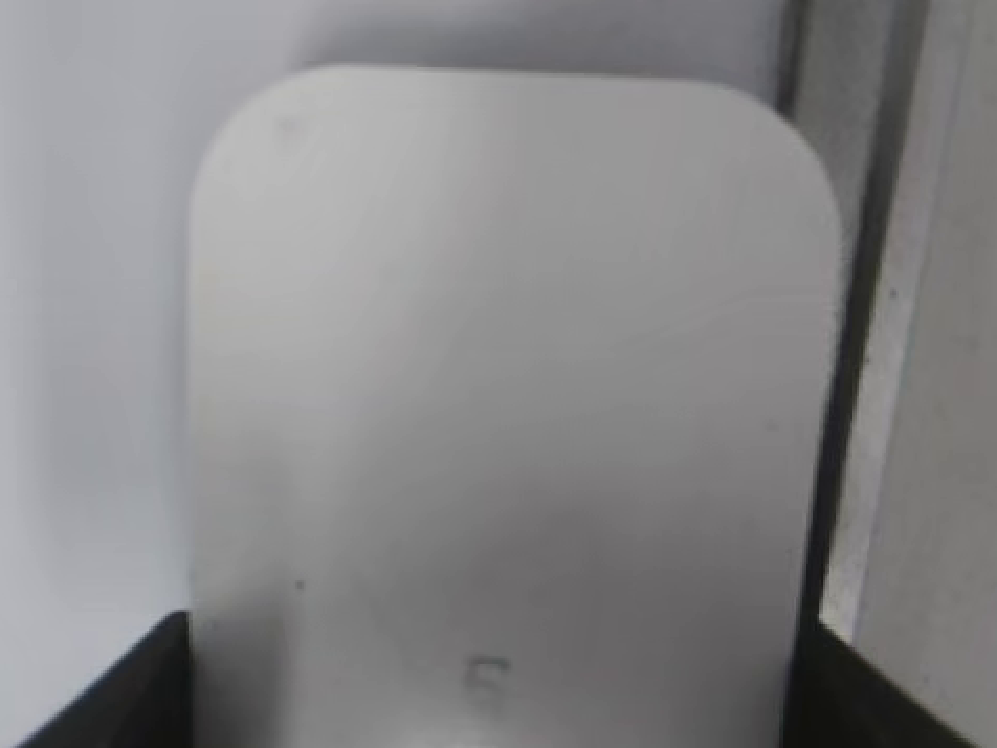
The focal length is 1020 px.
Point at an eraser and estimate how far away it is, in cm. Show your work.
Pixel: (505, 371)
Endpoints: (193, 533), (805, 533)
Apparent size = 805 - 193 = 612 px
Real size ≈ 6.0 cm
Depth = focal length * real size / apparent size = 1020 * 6.0 / 612 = 10.0 cm
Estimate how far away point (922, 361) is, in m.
0.136
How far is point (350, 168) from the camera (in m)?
0.095
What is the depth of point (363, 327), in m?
0.097
